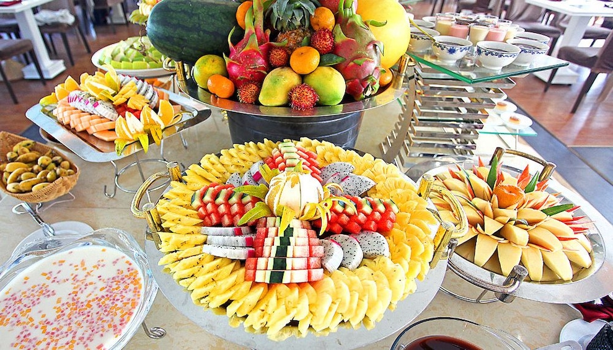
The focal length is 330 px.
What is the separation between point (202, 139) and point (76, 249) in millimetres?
854

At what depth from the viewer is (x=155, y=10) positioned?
109 cm

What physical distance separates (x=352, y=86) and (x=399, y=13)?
0.34 metres

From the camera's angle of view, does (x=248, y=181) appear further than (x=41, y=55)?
No

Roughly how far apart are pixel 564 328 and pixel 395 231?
53 cm

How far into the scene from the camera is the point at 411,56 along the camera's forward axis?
1124mm

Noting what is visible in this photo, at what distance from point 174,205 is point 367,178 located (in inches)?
18.6

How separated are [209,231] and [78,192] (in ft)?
2.77

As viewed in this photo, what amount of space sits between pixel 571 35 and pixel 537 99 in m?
1.13

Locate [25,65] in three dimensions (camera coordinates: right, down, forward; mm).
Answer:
(-2968, -1157, 3461)

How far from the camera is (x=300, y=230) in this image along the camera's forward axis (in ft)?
2.14

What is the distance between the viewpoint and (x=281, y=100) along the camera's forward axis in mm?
939

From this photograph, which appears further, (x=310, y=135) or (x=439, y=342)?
(x=310, y=135)

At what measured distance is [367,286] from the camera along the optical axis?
1.93 ft

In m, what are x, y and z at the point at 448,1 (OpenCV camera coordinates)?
(2.94, -3.60, 6.81)

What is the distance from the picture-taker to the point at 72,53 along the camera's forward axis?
4.01m

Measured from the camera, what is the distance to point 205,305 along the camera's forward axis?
1.94 ft

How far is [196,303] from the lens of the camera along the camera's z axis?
1.95 ft

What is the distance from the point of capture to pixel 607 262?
812mm

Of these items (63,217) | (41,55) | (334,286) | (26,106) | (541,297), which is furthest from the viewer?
(41,55)

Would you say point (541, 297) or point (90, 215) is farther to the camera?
point (90, 215)

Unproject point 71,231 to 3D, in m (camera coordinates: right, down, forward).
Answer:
(-0.75, 0.18, 1.04)

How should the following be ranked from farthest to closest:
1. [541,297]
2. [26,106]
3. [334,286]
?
[26,106]
[541,297]
[334,286]
